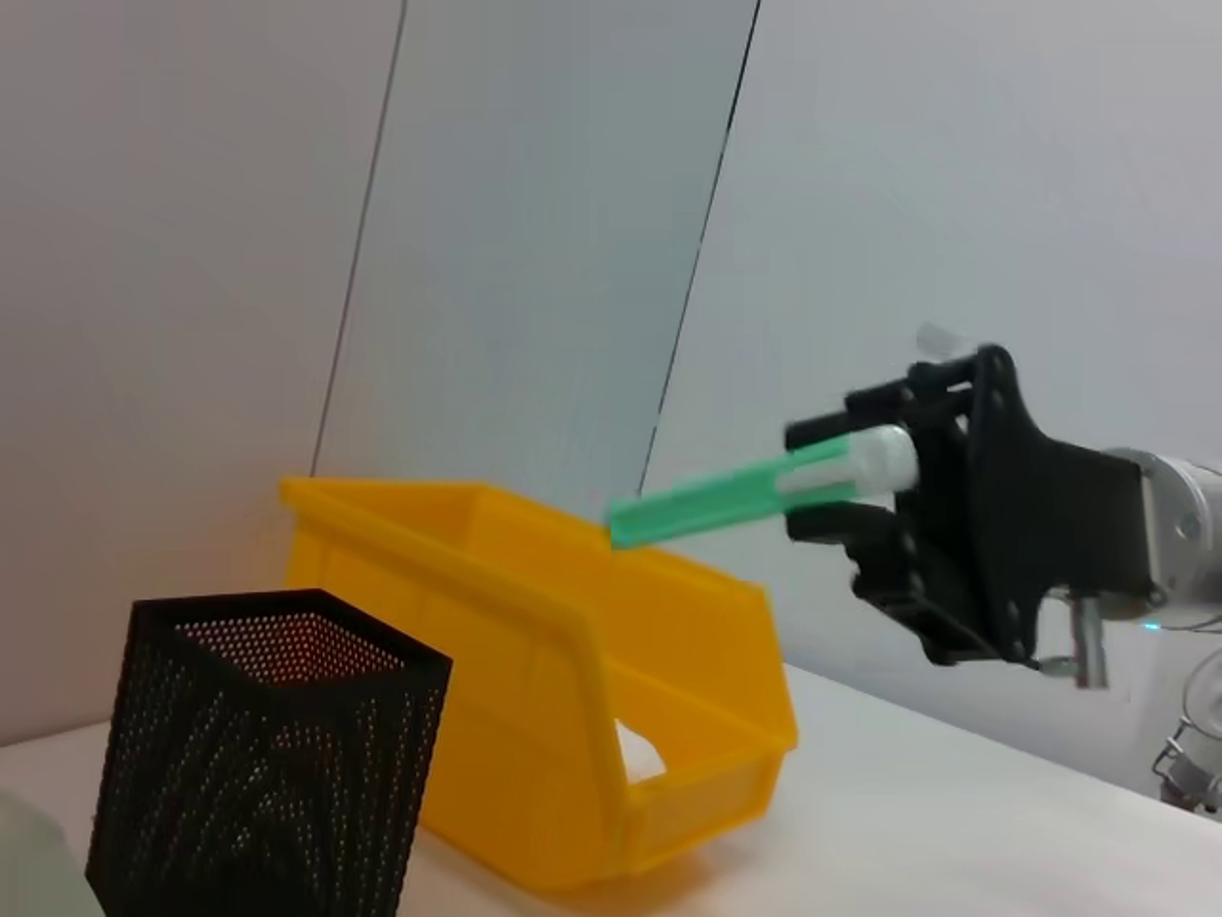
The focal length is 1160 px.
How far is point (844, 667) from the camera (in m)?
0.909
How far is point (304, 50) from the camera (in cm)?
52.3
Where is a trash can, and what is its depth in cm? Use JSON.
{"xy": [573, 707], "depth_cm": 43.9}
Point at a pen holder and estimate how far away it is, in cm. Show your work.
Pixel: (258, 782)
Edges: (110, 735), (425, 788)
Apparent span = sqrt((425 - 110)^2 + (788 - 735)^2) = 319 px
Real span ≈ 9.8 cm
Depth = focal length * real span / apparent span = 1160 * 9.8 / 319 = 35.6 cm
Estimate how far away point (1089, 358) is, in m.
0.833
